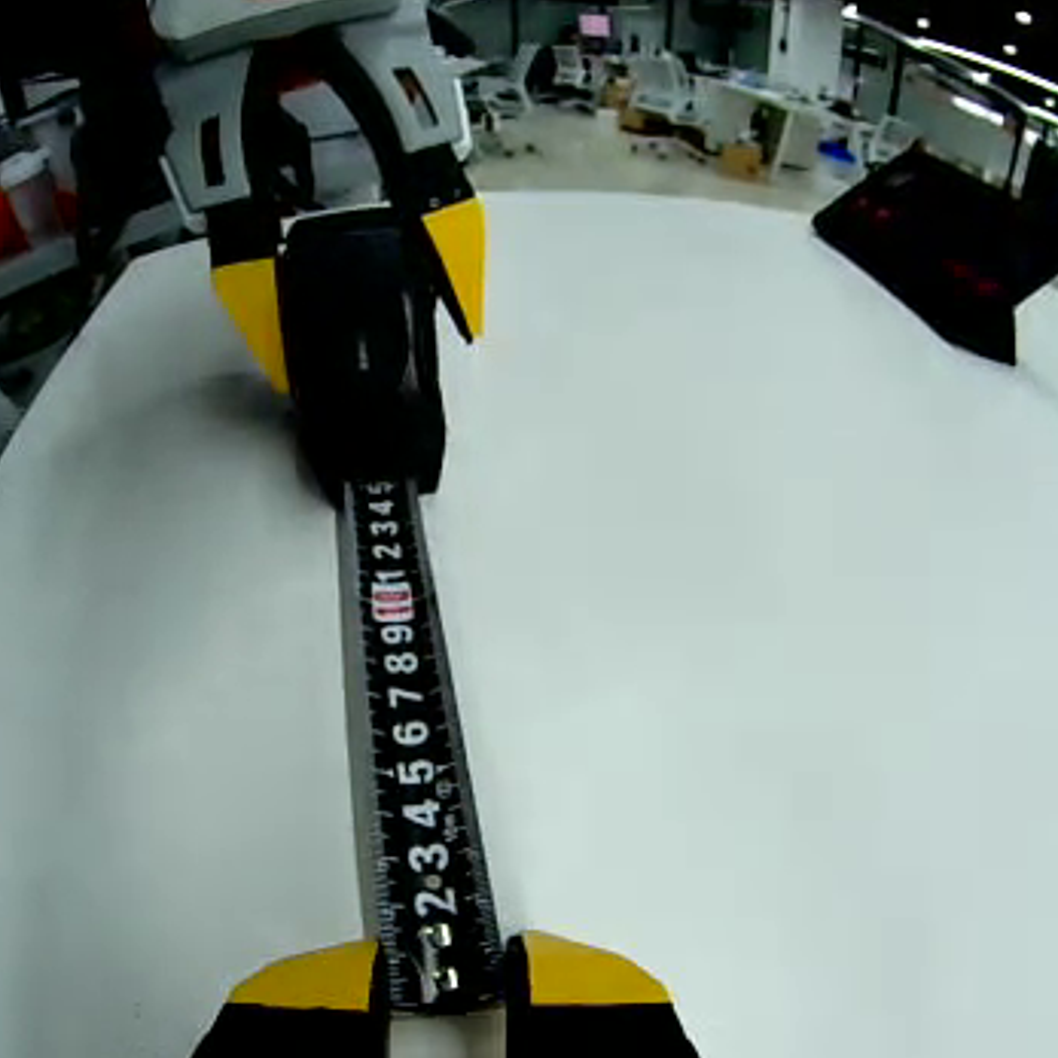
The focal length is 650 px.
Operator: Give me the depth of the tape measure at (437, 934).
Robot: 11.5 centimeters
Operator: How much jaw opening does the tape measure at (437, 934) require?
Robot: 2.4 centimeters
